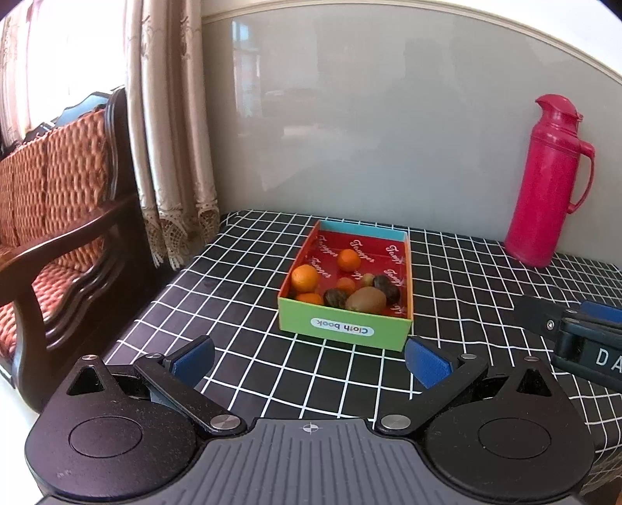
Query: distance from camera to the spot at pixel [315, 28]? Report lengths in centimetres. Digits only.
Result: 48.9
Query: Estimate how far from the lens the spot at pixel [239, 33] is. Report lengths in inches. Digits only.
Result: 20.6
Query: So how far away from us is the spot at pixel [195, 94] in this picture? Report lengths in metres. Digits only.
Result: 0.562
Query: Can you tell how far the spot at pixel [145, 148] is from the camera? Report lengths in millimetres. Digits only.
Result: 575
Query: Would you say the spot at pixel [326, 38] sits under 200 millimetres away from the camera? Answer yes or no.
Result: No
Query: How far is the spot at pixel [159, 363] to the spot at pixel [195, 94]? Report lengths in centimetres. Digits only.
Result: 68.8
